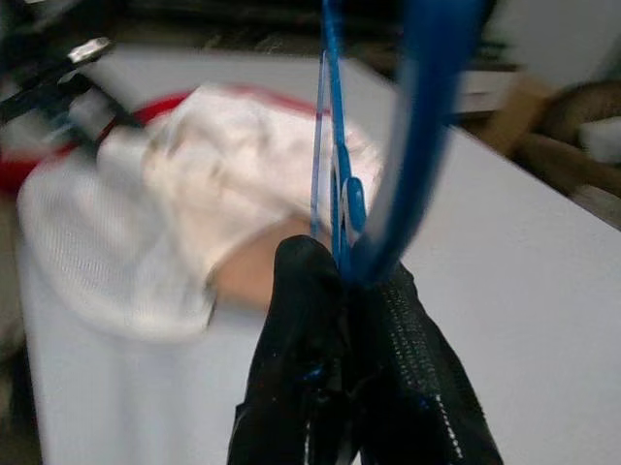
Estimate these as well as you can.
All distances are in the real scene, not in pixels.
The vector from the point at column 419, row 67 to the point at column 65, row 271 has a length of thirty-three centimetres.
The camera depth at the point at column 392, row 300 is seven centimetres.
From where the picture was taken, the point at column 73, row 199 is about thirty-one centimetres away.
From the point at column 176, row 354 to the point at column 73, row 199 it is fifteen centimetres.
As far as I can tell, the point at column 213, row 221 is thirty-one centimetres from the camera.
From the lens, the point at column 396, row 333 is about six centimetres away.
